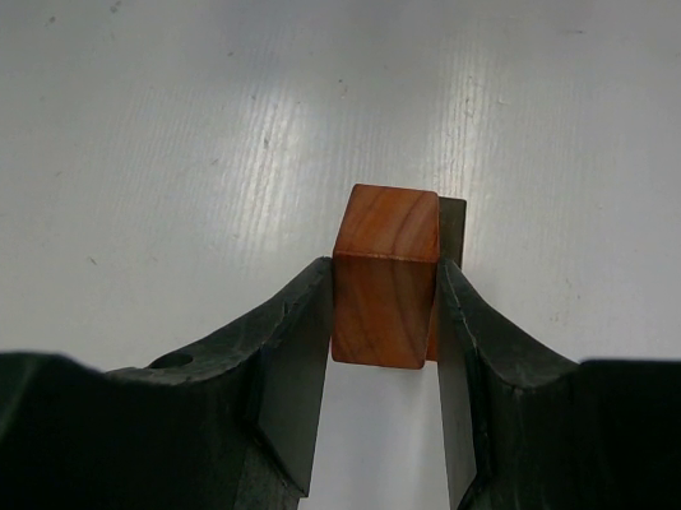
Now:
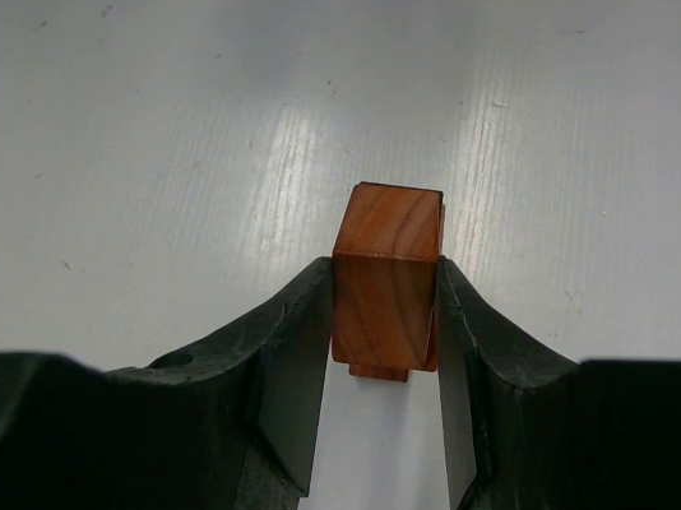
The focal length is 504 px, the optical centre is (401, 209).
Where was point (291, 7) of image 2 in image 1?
[300, 4]
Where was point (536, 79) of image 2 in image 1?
[537, 78]
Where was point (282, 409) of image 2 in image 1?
on the gripper
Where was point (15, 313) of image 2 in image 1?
[45, 307]
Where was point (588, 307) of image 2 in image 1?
[586, 293]
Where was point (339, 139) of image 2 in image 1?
[352, 137]
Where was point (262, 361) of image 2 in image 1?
on the gripper
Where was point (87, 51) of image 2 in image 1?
[98, 49]
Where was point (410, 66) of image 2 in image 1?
[417, 65]
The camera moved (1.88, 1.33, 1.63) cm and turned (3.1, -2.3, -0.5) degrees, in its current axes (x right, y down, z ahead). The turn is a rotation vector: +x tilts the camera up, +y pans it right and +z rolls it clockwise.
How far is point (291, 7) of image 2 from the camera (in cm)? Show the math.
In image 1: (300, 4)
Lens distortion: small
With the camera's turn undone = (300, 4) rotated by (-3.1, 2.3, 0.5) degrees = (324, 36)
Parallax in x = 324 − 291 = 33 px
Pixels from centre = 324 − 401 = -77 px
Depth = (focal length × move right − pixels from centre × move ahead) / parallax = (504 × 1.88 − (-77) × 1.63) / 33 = (947.52 − (-125.51)) / 33 = 1073.03 / 33 = 32.5 cm
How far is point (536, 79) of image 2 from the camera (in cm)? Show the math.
In image 1: (537, 78)
Lens distortion: small
With the camera's turn undone = (537, 78) rotated by (-3.1, 2.3, 0.5) degrees = (558, 107)
Parallax in y = 107 − 79 = 28 px
Pixels from centre = 107 − 209 = -102 px
Depth = (focal length × move down − pixels from centre × move ahead) / parallax = (504 × 1.33 − (-102) × 1.63) / 28 = (670.32 − (-166.26)) / 28 = 836.58 / 28 = 29.9 cm
